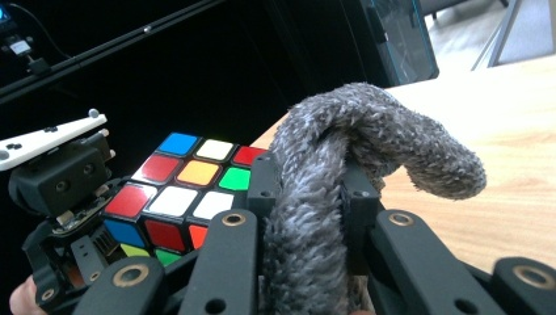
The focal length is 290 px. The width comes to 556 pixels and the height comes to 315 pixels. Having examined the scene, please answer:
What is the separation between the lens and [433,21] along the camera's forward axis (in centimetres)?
317.2

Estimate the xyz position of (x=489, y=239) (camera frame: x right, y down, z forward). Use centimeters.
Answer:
(15.7, 6.0, 20.8)

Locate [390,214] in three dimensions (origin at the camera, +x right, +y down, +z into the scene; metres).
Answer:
(0.029, 0.015, 0.073)

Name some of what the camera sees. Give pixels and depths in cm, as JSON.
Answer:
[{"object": "grey cloth", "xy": [366, 151], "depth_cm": 9.2}]

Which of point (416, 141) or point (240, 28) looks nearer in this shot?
point (416, 141)

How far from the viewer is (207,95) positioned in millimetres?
1206

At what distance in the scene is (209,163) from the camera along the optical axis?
0.441 feet

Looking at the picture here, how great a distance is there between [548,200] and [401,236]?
0.226m

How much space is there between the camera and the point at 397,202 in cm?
28.3

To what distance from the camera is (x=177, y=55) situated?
112.6cm

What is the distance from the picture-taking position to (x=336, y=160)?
0.263 ft

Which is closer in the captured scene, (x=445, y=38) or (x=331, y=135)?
(x=331, y=135)

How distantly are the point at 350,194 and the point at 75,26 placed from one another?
1162 millimetres

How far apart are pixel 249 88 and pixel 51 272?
128.3 centimetres

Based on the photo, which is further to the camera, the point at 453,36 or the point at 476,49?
the point at 453,36

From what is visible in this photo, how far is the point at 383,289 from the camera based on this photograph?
0.066 meters

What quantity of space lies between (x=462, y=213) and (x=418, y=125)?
0.632 ft

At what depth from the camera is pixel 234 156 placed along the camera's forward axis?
0.139 meters
